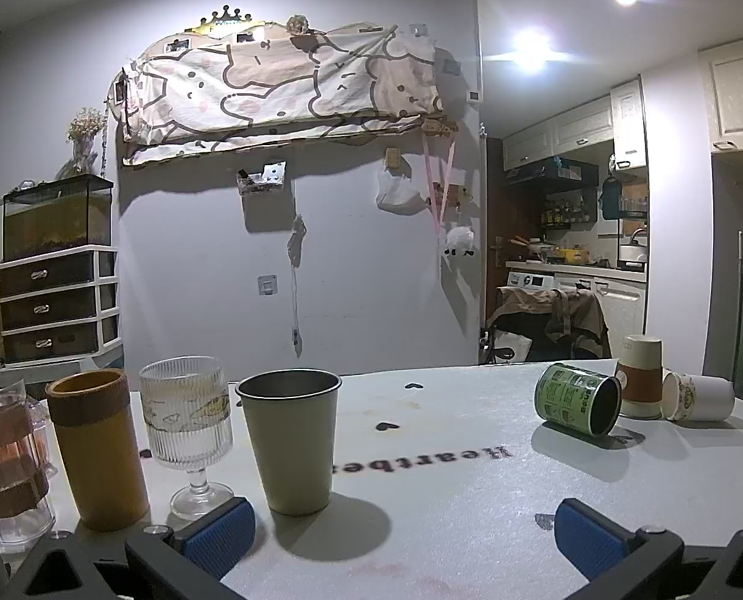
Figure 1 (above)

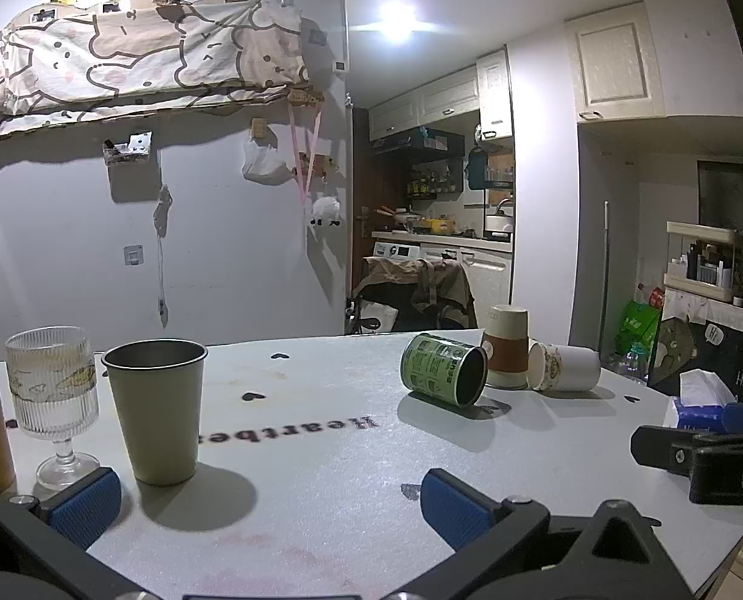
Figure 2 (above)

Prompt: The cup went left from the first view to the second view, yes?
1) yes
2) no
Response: 1)

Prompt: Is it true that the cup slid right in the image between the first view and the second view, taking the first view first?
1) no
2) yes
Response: 1)

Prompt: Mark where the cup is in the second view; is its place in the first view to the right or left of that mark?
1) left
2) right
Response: 2)

